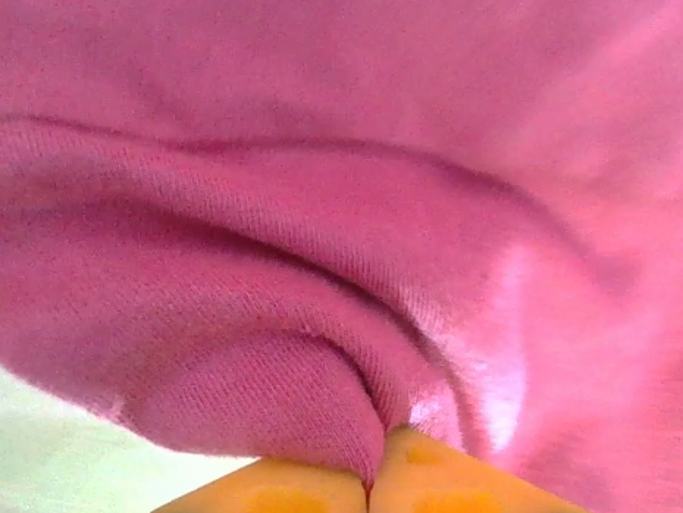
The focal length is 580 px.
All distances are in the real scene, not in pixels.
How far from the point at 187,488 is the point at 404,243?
94 mm

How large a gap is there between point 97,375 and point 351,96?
0.220 feet

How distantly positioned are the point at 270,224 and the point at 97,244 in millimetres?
30

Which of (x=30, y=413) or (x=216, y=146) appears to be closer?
(x=216, y=146)

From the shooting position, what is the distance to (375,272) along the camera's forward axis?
10.3 cm

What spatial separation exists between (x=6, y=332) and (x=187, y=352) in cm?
3.8

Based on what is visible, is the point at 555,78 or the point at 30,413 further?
the point at 30,413

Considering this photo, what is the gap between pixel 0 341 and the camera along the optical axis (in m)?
0.107

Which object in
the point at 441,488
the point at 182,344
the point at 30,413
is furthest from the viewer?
the point at 30,413

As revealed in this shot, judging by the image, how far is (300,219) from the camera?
0.100m

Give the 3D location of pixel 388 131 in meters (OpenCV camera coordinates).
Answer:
(0.009, -0.024, 0.109)

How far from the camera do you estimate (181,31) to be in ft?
0.327

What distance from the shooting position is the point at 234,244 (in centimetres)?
10.1

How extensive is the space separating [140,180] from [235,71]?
25mm

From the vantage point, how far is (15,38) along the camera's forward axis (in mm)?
98

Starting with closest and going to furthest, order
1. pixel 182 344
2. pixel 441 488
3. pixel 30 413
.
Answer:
pixel 441 488 → pixel 182 344 → pixel 30 413

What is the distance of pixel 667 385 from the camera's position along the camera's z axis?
0.465ft

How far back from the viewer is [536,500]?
0.222ft

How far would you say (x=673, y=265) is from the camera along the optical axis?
0.126m

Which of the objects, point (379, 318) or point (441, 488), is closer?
point (441, 488)

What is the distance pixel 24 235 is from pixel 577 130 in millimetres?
105

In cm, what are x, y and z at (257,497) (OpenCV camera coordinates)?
(-1.0, 2.9, 7.1)

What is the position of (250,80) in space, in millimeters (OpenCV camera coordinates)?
(-16, -32, 103)
